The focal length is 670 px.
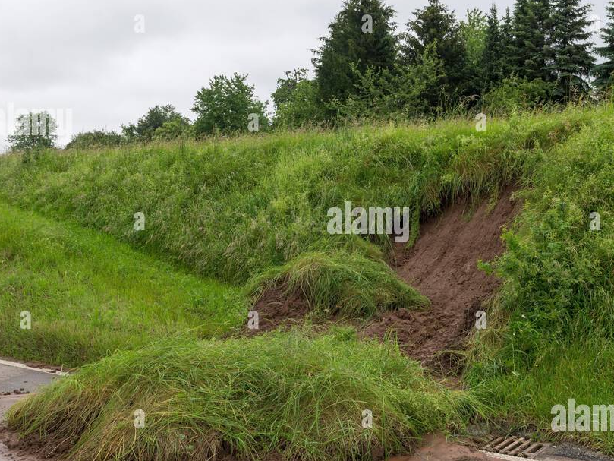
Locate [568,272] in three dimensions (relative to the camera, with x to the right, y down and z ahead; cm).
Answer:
(328, 52, 819)

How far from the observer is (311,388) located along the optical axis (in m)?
6.61

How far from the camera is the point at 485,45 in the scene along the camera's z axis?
132 feet

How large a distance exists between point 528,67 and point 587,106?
81.7ft

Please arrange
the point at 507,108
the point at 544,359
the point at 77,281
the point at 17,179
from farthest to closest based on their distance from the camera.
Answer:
the point at 17,179 → the point at 507,108 → the point at 77,281 → the point at 544,359

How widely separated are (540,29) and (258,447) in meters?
36.5

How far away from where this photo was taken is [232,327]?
12.0m

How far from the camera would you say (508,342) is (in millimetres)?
8283

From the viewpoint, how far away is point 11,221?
18187 millimetres

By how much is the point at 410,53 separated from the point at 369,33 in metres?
3.36

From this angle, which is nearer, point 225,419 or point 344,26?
point 225,419

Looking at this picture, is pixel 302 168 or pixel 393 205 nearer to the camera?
pixel 393 205

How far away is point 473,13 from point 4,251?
1998 inches

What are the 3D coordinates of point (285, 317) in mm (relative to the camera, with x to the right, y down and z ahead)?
(-362, 1529, 11781)

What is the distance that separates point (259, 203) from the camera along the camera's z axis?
16.7 metres

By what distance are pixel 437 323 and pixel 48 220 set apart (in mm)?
13345

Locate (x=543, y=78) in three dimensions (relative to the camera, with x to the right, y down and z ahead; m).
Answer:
(13.19, -8.47, 36.75)

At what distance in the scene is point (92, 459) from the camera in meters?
6.28

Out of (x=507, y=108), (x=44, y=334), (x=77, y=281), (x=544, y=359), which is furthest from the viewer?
(x=507, y=108)

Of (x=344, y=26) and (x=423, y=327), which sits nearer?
(x=423, y=327)

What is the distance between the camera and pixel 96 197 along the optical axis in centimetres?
2061

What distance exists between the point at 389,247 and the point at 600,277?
562cm

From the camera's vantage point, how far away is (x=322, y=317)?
11363 millimetres
